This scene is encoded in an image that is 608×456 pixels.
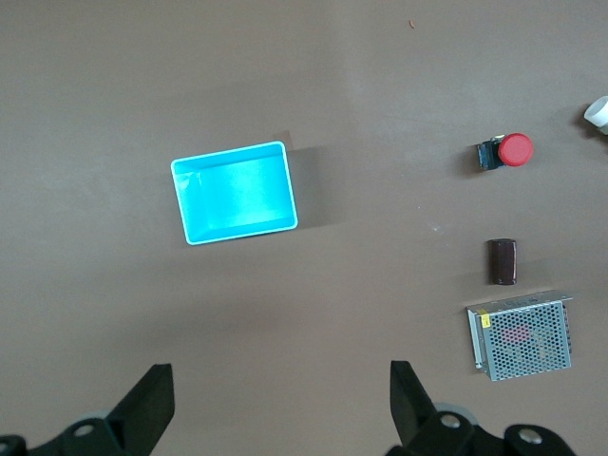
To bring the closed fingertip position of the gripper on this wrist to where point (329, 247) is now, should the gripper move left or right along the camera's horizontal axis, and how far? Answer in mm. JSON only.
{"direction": "right", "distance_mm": 42}

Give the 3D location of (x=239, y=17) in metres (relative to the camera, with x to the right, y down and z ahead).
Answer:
(-0.091, -0.290, 0.493)

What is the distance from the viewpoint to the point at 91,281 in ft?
1.821

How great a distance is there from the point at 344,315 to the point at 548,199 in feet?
1.087

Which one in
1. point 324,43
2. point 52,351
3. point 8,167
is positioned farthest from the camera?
point 52,351

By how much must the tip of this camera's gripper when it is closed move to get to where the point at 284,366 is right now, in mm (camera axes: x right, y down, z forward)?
(-24, 142, 396)

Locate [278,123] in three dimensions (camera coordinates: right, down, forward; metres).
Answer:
(-0.039, -0.150, 0.511)

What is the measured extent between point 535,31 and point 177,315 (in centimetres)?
63.7

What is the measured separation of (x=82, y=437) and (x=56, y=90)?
0.571 metres

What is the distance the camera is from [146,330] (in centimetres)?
56.2

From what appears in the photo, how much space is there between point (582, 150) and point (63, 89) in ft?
2.389

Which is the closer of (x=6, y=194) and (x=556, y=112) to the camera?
(x=556, y=112)

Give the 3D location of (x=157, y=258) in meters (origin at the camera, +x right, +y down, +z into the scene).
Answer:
(-0.222, 0.040, 0.545)

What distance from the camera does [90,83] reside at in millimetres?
513

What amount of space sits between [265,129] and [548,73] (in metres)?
0.388

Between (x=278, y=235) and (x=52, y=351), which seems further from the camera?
(x=52, y=351)

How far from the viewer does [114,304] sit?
558 millimetres

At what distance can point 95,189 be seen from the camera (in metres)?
0.535

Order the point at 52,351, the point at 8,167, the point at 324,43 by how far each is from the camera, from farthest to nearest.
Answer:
the point at 52,351, the point at 8,167, the point at 324,43

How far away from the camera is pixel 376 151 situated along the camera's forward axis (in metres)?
0.510

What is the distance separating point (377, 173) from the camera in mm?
515

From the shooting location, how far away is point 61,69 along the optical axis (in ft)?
1.682

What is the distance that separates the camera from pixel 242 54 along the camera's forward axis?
50.0 cm

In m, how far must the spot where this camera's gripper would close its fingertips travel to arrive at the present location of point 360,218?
0.379

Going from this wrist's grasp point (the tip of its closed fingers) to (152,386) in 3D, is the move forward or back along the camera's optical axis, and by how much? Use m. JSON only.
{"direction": "back", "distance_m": 0.033}

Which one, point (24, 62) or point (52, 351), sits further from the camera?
point (52, 351)

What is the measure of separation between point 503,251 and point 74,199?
2.029ft
